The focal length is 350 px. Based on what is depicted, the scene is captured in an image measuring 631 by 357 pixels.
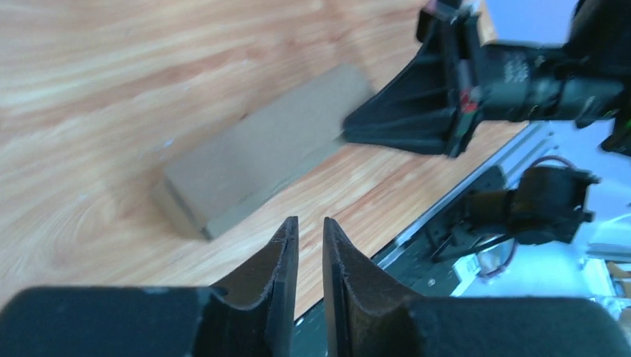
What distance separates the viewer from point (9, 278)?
0.24 meters

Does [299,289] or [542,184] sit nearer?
[299,289]

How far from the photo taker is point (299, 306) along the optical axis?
357 millimetres

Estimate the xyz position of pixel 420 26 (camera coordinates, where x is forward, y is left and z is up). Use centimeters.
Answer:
(33.5, -10.1, 14.7)

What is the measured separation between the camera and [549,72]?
0.25 metres

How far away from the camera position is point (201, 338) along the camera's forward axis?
1.25 inches

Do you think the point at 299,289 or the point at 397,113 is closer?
the point at 397,113

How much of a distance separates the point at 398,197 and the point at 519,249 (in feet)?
0.93

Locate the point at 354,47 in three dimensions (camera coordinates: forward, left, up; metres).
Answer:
(0.428, -0.048, 0.161)

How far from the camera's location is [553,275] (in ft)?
2.05

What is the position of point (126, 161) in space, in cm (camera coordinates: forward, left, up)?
(28.6, 15.8, 1.4)

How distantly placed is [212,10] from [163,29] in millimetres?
54

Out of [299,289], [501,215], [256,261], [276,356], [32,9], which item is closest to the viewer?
[276,356]

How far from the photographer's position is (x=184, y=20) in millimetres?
322

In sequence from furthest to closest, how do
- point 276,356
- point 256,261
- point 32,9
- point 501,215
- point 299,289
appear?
point 501,215 → point 299,289 → point 32,9 → point 256,261 → point 276,356

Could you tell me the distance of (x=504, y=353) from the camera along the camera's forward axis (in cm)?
3.0

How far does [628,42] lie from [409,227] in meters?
0.29

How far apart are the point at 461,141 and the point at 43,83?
32.4 centimetres

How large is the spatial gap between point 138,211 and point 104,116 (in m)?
0.08

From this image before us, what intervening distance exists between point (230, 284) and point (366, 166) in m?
0.36

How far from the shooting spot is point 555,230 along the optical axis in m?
0.38

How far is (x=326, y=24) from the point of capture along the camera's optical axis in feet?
1.34

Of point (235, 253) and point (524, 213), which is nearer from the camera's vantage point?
point (235, 253)
